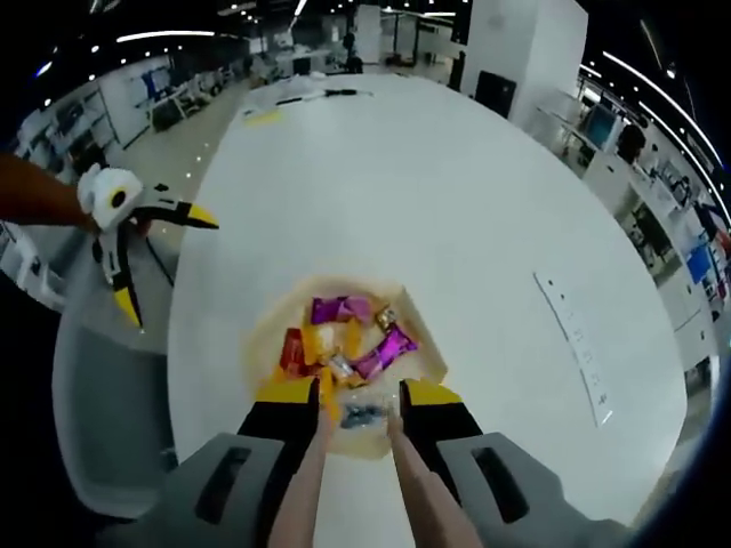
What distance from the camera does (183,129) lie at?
3.259m

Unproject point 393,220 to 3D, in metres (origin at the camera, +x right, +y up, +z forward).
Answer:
(0.052, 0.091, 0.388)

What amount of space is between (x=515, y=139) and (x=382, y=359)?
0.918m

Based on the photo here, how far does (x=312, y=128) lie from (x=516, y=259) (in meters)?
0.637

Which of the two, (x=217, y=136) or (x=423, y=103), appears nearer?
(x=423, y=103)

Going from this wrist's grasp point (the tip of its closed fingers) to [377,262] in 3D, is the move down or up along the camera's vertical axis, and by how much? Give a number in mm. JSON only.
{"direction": "up", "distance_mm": 75}

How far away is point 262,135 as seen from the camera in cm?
60.7

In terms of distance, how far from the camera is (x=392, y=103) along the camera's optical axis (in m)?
0.777

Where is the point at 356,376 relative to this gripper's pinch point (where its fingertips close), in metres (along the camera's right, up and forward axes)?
(-0.016, -0.047, 0.106)

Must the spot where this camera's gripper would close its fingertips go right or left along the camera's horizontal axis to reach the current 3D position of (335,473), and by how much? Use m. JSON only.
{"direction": "left", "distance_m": 0.039}

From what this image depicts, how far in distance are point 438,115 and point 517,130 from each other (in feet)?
1.309

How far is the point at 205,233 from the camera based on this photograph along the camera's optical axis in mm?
376

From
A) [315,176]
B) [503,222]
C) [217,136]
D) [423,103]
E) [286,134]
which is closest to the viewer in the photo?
[503,222]

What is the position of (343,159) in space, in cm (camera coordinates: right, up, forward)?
(-4.1, 26.3, 49.8)

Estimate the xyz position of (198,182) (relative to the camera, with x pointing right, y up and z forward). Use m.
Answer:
(-1.797, 1.038, 2.077)

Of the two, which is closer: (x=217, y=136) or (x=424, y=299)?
(x=424, y=299)

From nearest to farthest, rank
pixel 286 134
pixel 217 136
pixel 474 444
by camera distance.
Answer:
pixel 474 444
pixel 286 134
pixel 217 136

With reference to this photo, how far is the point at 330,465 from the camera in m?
0.196

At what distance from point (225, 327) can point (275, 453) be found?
0.279m

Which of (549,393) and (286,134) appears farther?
(286,134)

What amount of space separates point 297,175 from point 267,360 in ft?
1.229

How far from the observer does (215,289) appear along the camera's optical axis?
0.312m

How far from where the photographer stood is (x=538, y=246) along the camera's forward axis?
0.367m

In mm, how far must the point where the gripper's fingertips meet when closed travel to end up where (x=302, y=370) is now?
139

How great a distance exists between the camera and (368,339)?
264 millimetres

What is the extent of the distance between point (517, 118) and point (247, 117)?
2604 millimetres

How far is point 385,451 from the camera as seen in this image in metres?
0.181
